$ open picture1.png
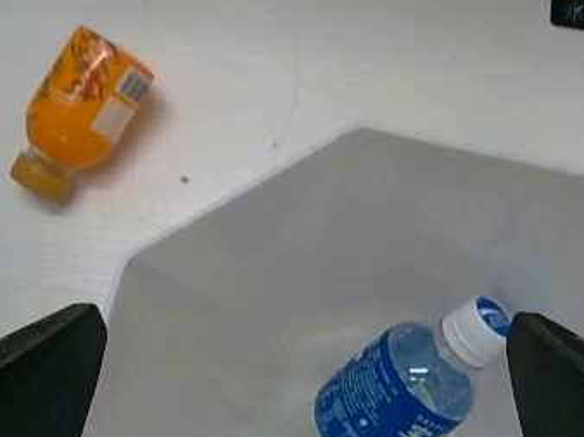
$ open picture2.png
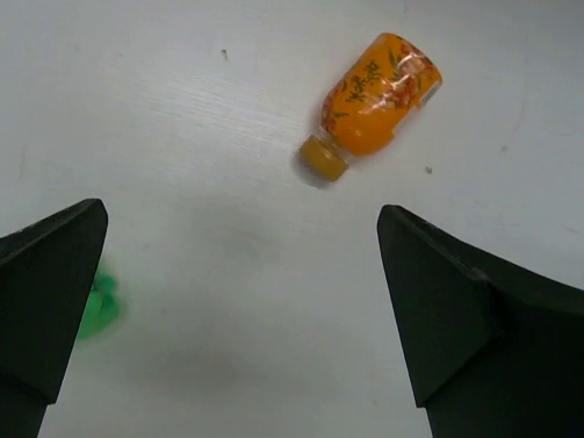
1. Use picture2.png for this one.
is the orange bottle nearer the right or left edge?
right
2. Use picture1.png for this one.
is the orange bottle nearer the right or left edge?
left
